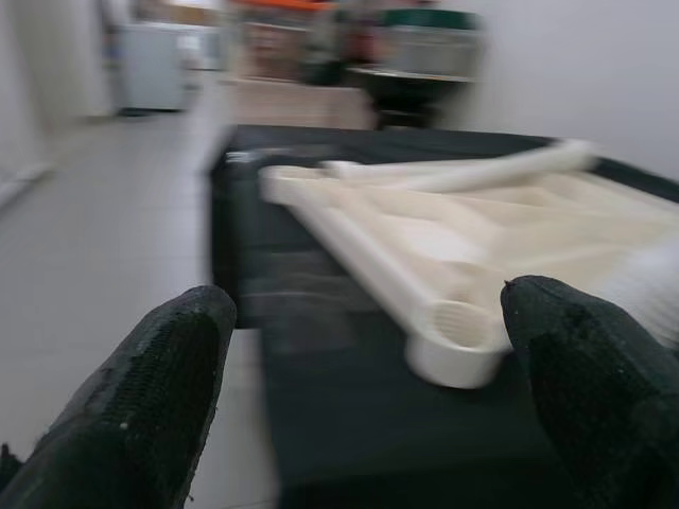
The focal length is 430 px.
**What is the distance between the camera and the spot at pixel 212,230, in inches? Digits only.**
33

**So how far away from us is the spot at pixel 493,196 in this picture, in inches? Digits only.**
24

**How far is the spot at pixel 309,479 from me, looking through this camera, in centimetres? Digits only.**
22

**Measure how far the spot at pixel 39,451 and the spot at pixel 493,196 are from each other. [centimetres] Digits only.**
61

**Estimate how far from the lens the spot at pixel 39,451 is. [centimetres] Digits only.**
6

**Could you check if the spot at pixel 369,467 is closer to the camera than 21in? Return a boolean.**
True

